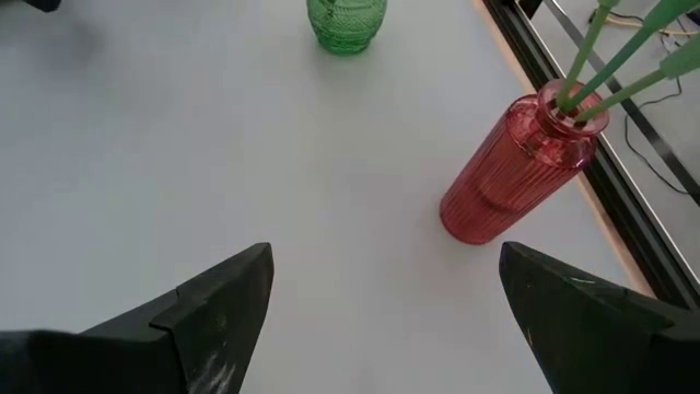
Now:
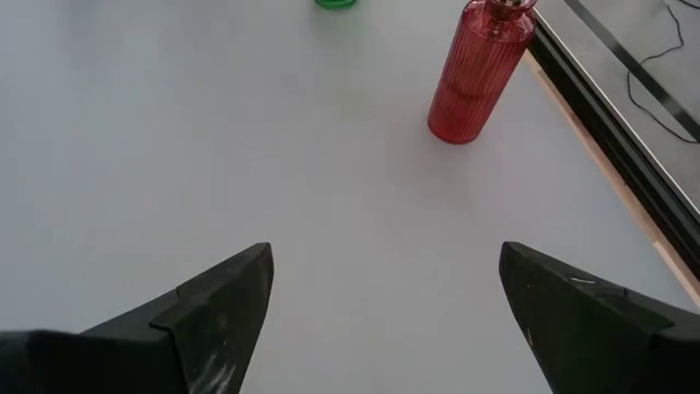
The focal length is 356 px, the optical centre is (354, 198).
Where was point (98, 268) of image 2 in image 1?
out of view
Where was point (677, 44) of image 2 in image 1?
[675, 92]
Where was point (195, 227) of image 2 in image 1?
hidden
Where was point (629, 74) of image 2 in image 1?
[627, 118]
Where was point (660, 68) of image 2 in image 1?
[657, 113]
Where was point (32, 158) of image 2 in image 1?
out of view
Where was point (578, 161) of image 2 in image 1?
[605, 273]
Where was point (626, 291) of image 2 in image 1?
on the gripper
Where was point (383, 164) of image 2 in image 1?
[379, 260]
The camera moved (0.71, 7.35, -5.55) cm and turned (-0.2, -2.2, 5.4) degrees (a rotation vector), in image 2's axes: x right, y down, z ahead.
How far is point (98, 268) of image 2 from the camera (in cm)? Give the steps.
In image 1: out of view, so can't triangulate
Depth: about 27.0 cm
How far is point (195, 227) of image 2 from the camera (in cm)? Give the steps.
In image 1: hidden, so can't triangulate
Depth: about 28.8 cm
